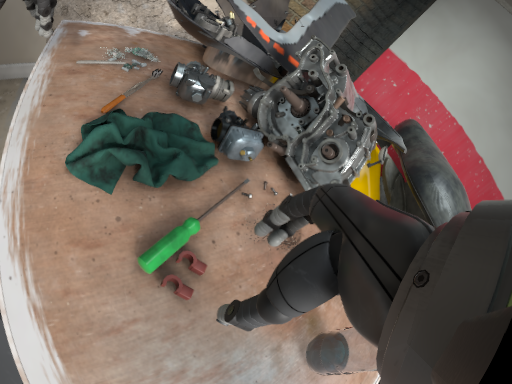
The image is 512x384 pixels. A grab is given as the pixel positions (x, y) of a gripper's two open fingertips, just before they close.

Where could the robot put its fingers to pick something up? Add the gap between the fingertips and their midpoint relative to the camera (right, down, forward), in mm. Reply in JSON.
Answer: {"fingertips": [[186, 276], [198, 253]], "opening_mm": 29, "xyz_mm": [-65, 75, 215]}

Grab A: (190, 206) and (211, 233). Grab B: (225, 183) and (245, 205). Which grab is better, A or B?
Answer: A

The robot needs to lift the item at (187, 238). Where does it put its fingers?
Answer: [[197, 207], [212, 224]]

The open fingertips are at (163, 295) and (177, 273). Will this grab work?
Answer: Yes

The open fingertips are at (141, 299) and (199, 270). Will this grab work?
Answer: No

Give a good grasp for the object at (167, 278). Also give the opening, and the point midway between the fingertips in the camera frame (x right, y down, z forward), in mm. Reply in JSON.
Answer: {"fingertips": [[167, 302], [184, 274]], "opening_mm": 35, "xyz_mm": [-76, 92, 191]}

